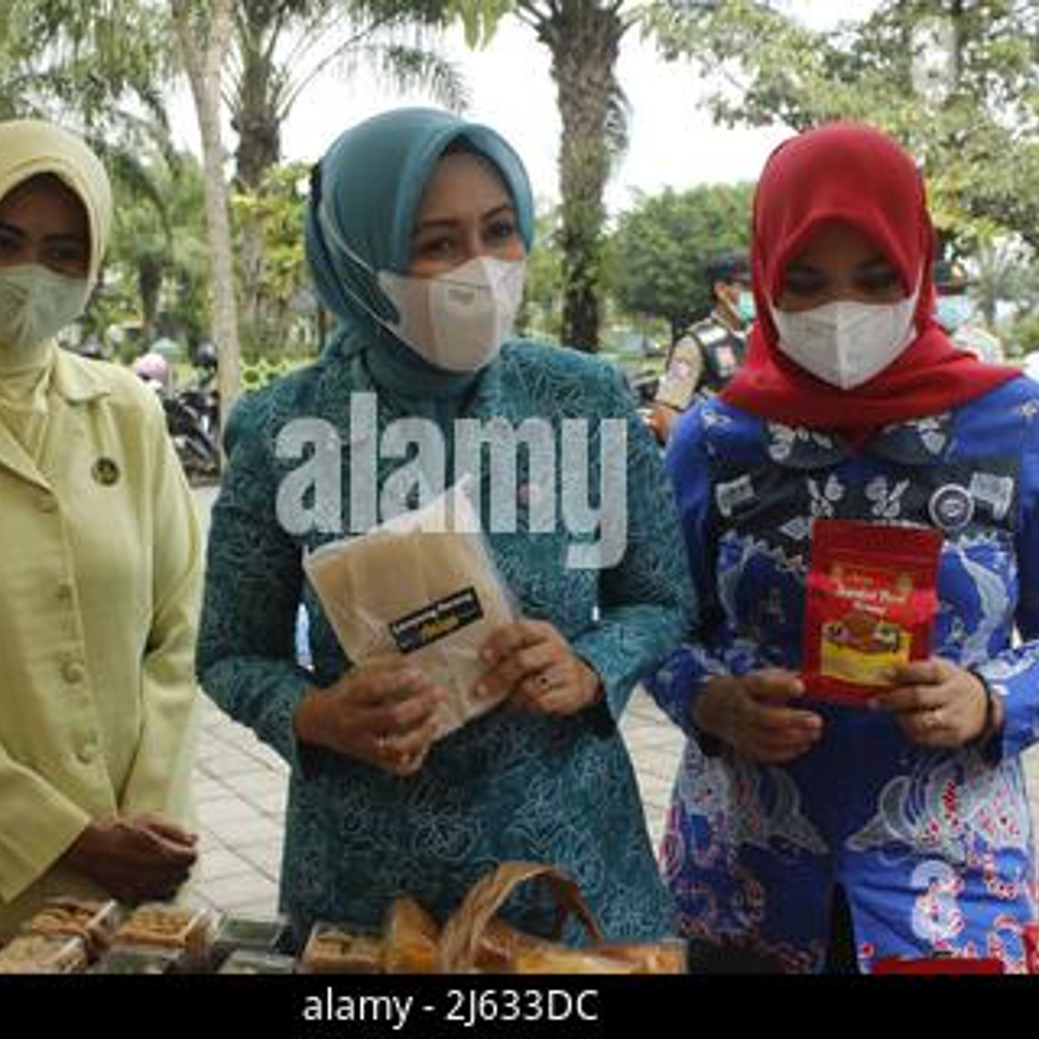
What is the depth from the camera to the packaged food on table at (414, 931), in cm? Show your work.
Opposite edges: (409, 898), (409, 973)
Real size across the line of sight ≈ 7.1 cm
Apparent size = 973 − 898 = 75 px
Focal length ≈ 1400 px
Depth = focal length × real size / apparent size = 1400 × 7.1 / 75 = 132.5 cm
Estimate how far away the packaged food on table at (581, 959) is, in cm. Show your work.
Opposite edges: (513, 963), (634, 964)
Real size across the line of sight ≈ 10.6 cm
Apparent size = √((634 − 513)² + (964 − 963)²) = 121 px
Depth = focal length × real size / apparent size = 1400 × 10.6 / 121 = 122.6 cm
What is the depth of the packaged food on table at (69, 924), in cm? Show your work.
Opposite edges: (29, 918), (109, 942)
Real size across the line of sight ≈ 8.3 cm
Apparent size = √((109 − 29)² + (942 − 918)²) = 84 px
Depth = focal length × real size / apparent size = 1400 × 8.3 / 84 = 138.3 cm
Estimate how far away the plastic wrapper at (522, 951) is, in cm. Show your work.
Opposite edges: (438, 944), (681, 944)
Real size across the line of sight ≈ 21.7 cm
Apparent size = 681 − 438 = 243 px
Depth = focal length × real size / apparent size = 1400 × 21.7 / 243 = 125.0 cm
